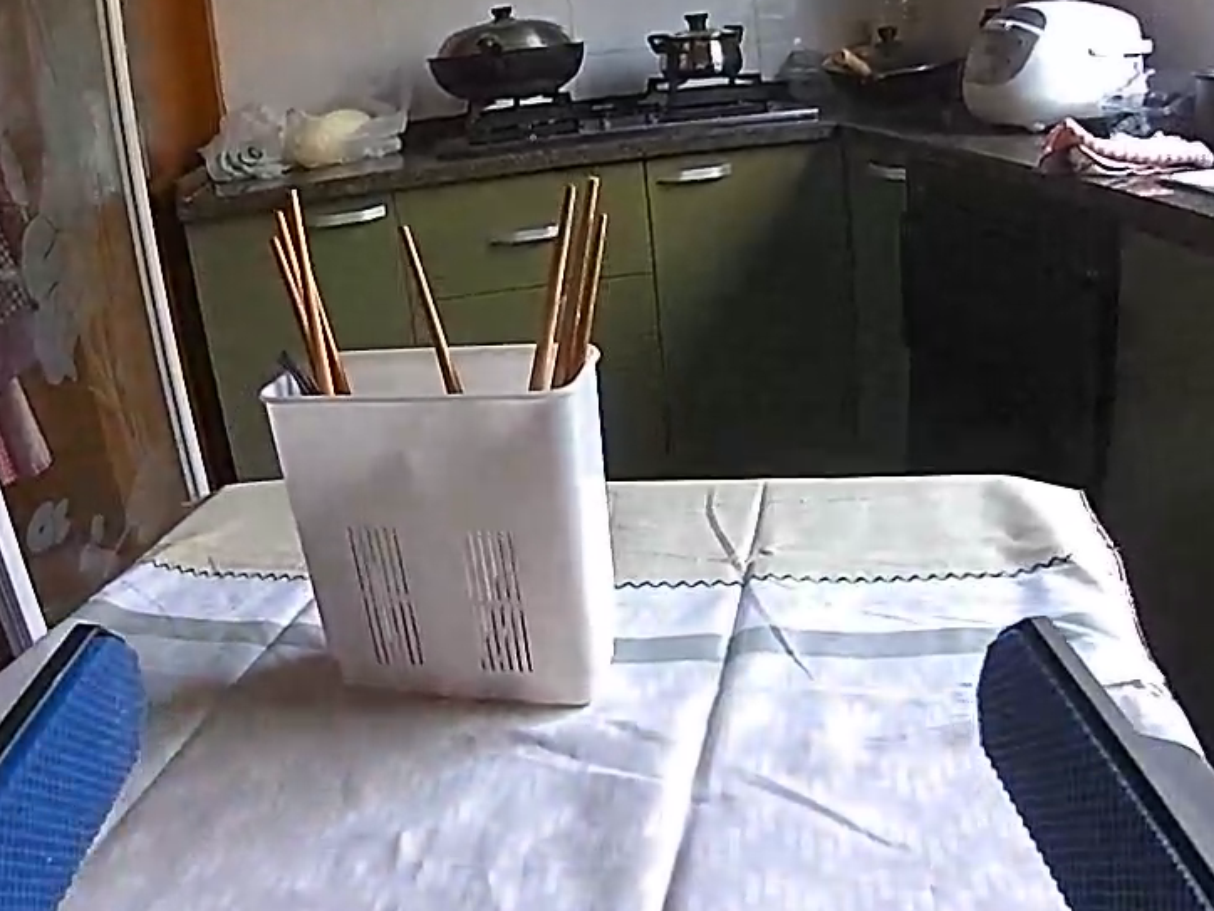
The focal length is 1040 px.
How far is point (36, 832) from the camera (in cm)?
8.7
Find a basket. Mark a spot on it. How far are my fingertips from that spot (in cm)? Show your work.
Where the fingertips would meet: at (556, 640), depth ≈ 12.9 cm
Basket: at (450, 522), depth ≈ 43.8 cm
Ahead = object depth - fingertip depth = 43.8 - 12.9 = 30.9 cm
Right of the fingertips ≈ -4.3 cm
Down from the fingertips ≈ 3.5 cm
Straight-line distance = sqrt(ahead^2 + right^2 + down^2) = sqrt(30.9^2 + (-4.3)^2 + 3.5^2) = 31.4 cm
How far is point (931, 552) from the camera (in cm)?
54.7
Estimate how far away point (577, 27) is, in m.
2.348
